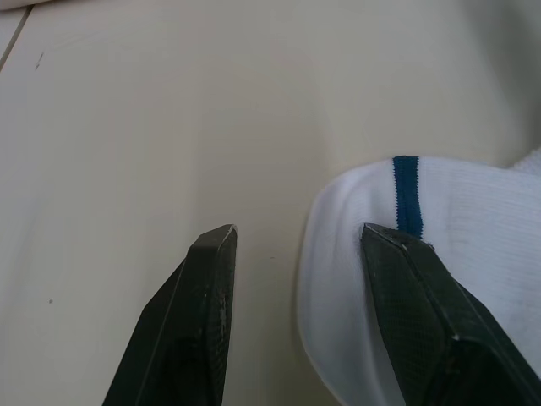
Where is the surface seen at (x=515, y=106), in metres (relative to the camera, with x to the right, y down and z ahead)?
(0.081, -0.032, 0.112)

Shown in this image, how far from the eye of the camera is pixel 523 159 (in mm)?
101

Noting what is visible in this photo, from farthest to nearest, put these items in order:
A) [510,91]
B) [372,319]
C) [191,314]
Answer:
[510,91] > [372,319] > [191,314]

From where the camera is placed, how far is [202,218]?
117 mm

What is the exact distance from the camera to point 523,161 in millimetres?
100

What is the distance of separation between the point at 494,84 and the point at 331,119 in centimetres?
5.8

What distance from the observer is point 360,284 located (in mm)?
91

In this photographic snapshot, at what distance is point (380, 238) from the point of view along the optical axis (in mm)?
85

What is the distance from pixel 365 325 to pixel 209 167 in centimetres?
7.7

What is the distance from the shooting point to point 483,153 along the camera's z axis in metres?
0.105

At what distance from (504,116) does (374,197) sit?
0.052 meters

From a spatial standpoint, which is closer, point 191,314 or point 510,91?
point 191,314

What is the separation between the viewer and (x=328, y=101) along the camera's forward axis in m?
0.130

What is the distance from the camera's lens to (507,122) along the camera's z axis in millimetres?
109

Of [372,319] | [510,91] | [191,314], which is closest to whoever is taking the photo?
[191,314]

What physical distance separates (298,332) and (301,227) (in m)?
0.032

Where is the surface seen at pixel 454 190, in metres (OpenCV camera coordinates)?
(0.054, -0.003, 0.100)

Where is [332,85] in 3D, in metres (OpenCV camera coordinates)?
(0.024, -0.046, 0.133)

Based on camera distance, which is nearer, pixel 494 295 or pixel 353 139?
pixel 494 295

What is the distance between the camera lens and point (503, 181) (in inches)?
3.87

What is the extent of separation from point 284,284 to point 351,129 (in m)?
0.060

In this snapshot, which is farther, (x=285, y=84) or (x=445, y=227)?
(x=285, y=84)
